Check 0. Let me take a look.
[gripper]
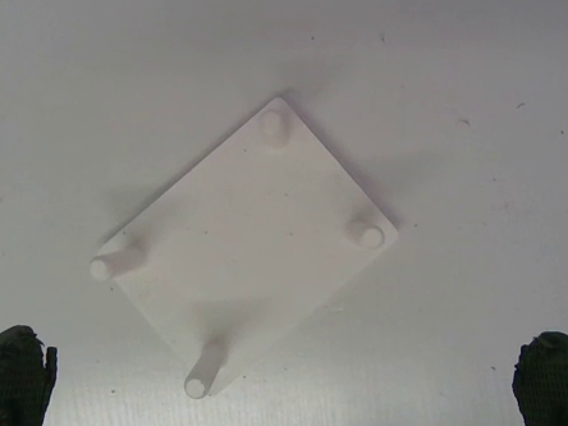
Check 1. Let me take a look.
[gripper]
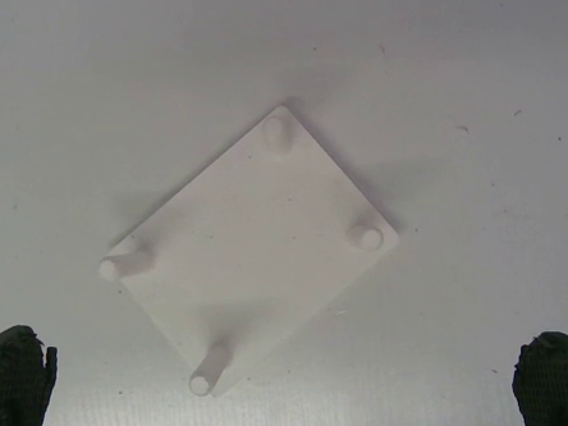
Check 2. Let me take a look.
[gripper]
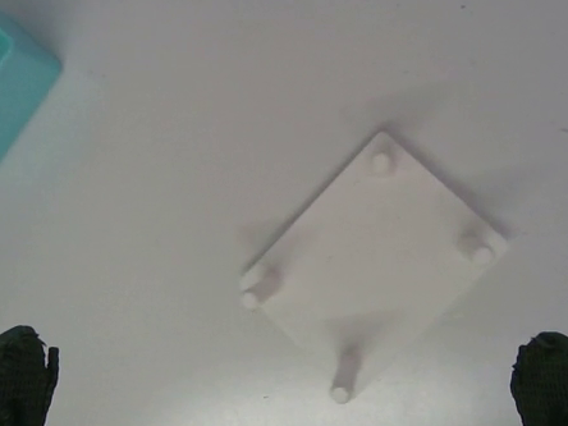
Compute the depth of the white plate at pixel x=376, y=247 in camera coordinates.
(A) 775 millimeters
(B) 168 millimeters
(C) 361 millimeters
C
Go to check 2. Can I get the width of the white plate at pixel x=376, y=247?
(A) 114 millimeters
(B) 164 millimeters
B
